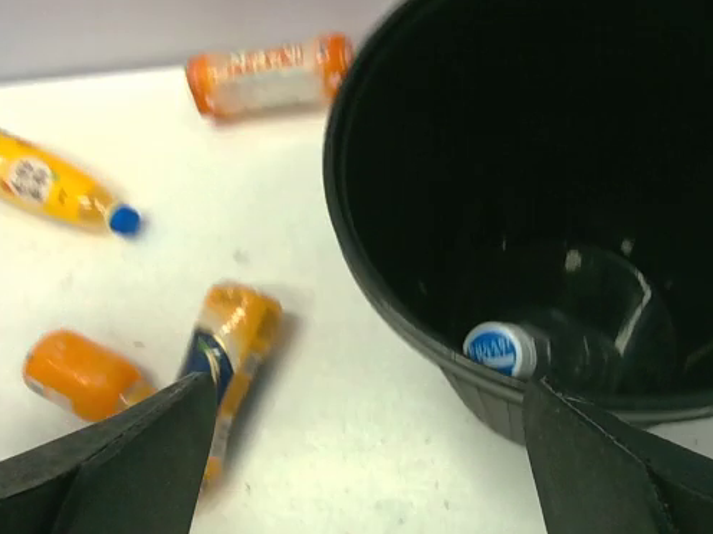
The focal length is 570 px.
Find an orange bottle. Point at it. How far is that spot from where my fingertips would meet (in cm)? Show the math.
Where the fingertips would meet: at (368, 388), depth: about 14.9 cm
Orange bottle: at (81, 375), depth: about 47.4 cm
Forward = object depth - fingertip depth = 47.4 - 14.9 = 32.5 cm
Right of the fingertips: about -24.8 cm
Down from the fingertips: about 3.1 cm
Straight-line distance = sqrt(forward^2 + right^2 + down^2) = sqrt(32.5^2 + (-24.8)^2 + 3.1^2) = 41.0 cm
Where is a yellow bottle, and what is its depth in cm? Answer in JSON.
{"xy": [236, 326], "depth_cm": 45.9}
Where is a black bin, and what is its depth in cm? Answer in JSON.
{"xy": [636, 124], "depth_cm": 35.3}
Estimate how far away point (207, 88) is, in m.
0.578
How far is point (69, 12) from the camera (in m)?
0.617
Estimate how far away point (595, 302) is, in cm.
45.6
